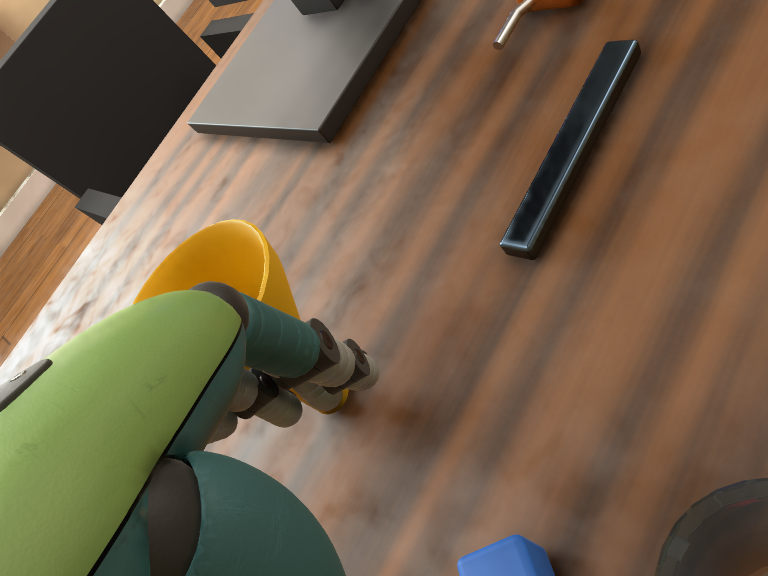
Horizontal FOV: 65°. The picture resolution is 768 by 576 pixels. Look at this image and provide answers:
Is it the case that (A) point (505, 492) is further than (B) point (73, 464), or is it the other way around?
(A) point (505, 492)

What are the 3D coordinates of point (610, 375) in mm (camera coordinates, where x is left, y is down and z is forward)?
(-109, 42, 293)

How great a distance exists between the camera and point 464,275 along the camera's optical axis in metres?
0.374

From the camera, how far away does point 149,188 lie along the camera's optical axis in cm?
69.7

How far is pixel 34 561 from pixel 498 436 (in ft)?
0.860

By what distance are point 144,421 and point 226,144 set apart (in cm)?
59.3

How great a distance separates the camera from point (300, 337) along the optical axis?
0.545 ft

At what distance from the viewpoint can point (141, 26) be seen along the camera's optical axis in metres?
1.375

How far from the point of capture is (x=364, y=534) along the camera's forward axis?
1.057 feet

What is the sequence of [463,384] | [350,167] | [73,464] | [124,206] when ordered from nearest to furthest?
[73,464] → [463,384] → [350,167] → [124,206]

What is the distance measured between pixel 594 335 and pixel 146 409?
0.842 ft

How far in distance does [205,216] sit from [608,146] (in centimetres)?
38.4

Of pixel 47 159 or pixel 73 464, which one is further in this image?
pixel 47 159

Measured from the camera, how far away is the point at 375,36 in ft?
1.786

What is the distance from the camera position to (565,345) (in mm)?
313

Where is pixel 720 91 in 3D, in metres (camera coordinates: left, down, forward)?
(-0.188, -0.110, 0.339)

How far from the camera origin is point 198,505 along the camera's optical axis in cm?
9.2

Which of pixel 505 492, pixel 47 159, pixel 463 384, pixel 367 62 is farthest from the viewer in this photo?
pixel 47 159

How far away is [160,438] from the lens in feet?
0.309

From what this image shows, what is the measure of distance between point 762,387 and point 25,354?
679 millimetres

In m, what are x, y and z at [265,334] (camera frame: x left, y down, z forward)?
(0.029, 0.012, 0.151)

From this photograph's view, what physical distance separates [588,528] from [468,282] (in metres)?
0.156

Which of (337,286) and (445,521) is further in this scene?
(337,286)
